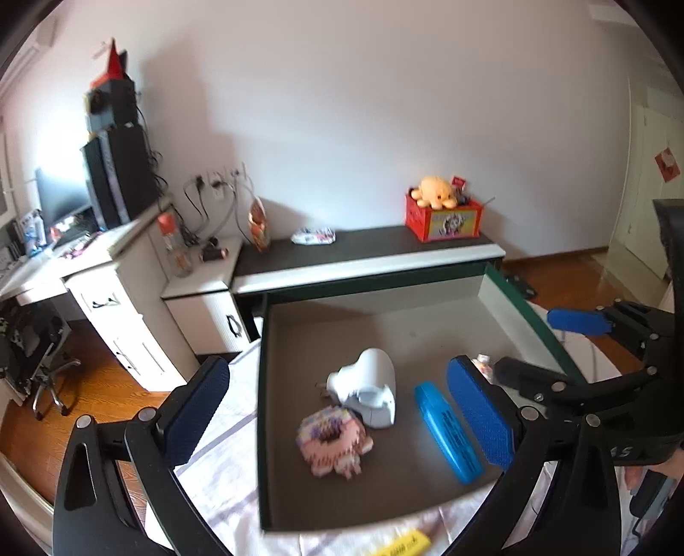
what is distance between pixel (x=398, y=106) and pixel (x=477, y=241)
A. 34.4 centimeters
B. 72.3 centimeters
B.
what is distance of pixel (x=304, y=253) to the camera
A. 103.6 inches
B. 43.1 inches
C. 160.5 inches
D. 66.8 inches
B.
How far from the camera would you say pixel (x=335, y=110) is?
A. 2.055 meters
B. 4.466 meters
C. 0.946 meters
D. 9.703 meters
C.
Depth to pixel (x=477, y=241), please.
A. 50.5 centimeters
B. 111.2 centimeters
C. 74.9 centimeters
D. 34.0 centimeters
B.
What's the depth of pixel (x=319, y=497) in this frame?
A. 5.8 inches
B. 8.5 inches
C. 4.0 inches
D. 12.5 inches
A.
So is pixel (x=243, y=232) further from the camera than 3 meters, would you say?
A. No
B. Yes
A.
